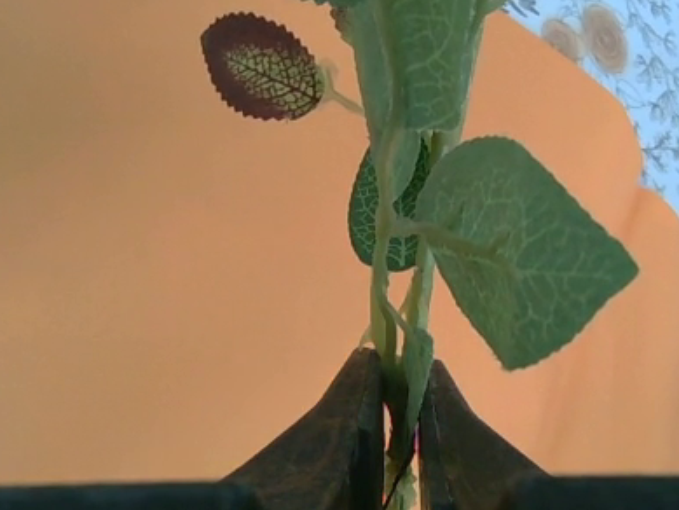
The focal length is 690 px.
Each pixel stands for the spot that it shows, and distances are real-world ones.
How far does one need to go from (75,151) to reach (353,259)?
98 mm

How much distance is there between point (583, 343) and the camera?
0.314 metres

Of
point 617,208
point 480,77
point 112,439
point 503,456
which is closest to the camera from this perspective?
point 503,456

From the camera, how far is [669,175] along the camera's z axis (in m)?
0.380

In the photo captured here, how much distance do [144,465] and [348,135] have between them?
0.443 ft

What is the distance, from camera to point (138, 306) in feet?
0.684

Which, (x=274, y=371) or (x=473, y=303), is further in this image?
(x=274, y=371)

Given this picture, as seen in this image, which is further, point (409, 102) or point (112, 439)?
point (112, 439)

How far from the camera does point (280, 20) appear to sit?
0.251 m

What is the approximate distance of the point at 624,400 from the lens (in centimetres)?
32.5

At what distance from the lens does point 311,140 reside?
250 millimetres

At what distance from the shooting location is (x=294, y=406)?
0.230 metres

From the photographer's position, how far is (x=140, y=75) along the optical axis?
0.721ft

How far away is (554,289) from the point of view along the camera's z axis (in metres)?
0.085

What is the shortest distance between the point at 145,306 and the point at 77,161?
0.046m

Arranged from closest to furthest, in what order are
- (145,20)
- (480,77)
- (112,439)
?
1. (112,439)
2. (145,20)
3. (480,77)

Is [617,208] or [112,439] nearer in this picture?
[112,439]

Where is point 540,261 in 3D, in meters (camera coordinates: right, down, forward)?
(0.026, 0.001, 0.086)

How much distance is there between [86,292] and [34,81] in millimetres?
62

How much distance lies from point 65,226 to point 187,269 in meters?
0.037

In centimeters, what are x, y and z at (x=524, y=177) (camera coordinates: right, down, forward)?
(2.5, -1.0, 9.0)

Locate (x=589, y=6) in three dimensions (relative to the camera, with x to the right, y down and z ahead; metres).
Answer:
(0.134, -0.133, 0.360)

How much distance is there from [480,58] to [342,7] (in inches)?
8.11
